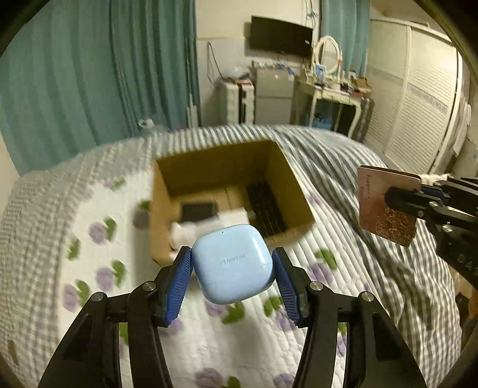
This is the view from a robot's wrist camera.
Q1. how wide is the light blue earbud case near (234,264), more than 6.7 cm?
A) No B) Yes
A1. A)

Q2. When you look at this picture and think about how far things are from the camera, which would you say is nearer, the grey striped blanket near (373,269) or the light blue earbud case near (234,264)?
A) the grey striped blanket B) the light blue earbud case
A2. B)

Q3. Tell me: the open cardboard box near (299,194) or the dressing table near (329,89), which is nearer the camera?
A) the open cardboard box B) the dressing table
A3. A)

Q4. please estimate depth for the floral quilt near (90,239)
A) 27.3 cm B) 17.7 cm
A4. A)

